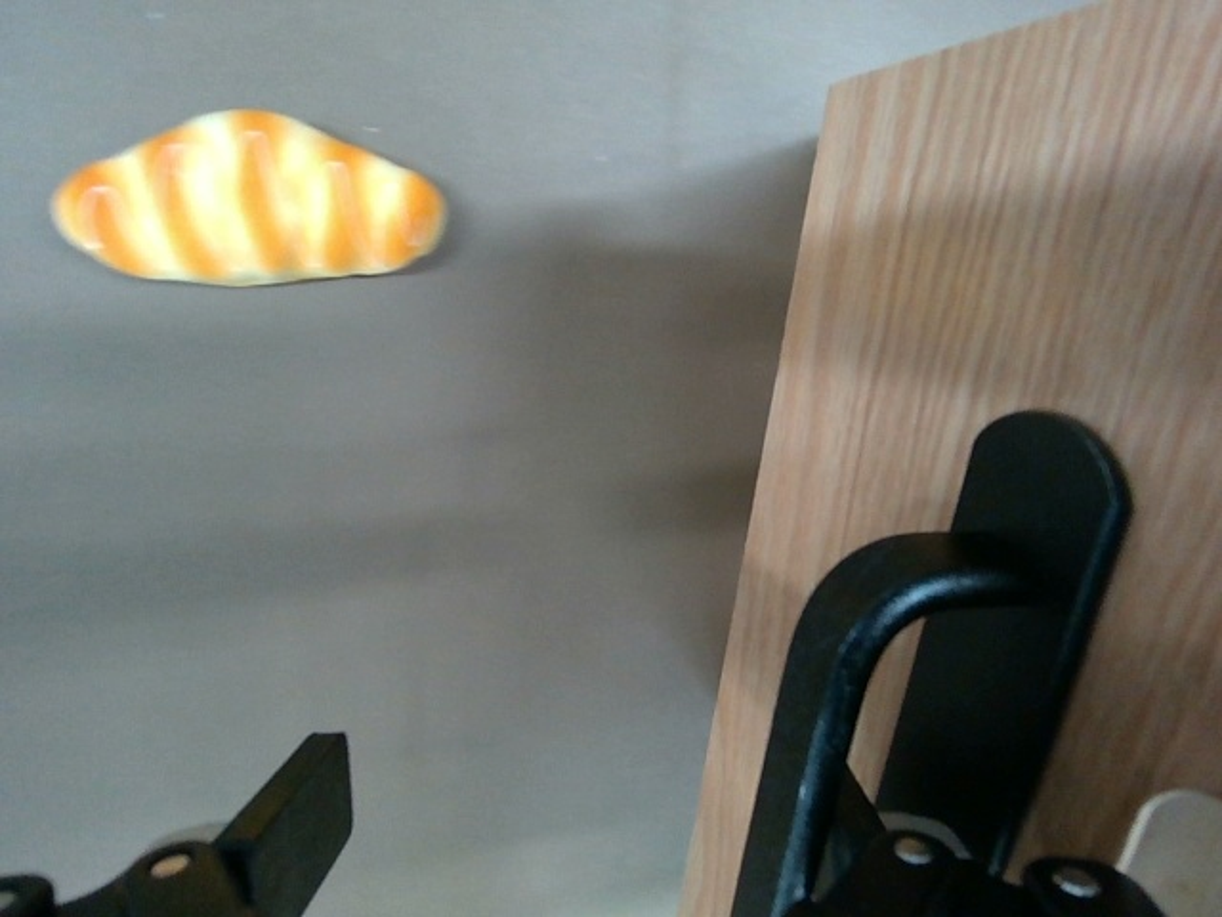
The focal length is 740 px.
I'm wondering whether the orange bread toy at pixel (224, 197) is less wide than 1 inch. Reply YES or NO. NO
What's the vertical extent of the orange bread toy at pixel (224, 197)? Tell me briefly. I'd say 1.3 inches.
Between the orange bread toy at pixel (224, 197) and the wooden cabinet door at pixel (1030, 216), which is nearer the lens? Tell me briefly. Closer: the wooden cabinet door
